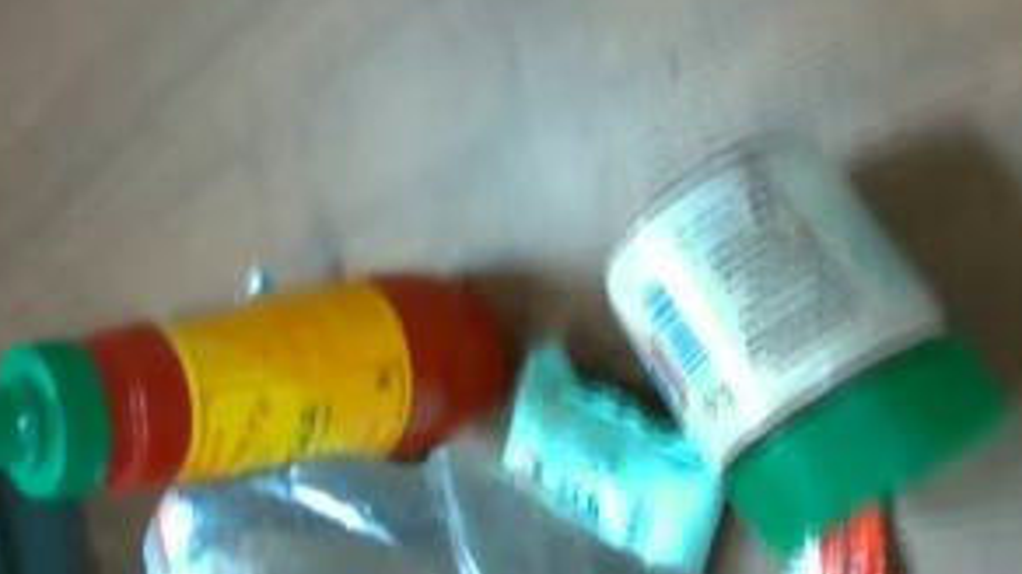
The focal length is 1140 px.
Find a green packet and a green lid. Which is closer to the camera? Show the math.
Green packet: at (593, 449), depth ≈ 33.6 cm
Green lid: at (911, 414), depth ≈ 24.4 cm
Depths: 24.4 < 33.6
Closer to the camera: green lid
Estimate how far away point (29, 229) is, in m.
0.603
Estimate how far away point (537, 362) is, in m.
0.360
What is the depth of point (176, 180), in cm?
50.9
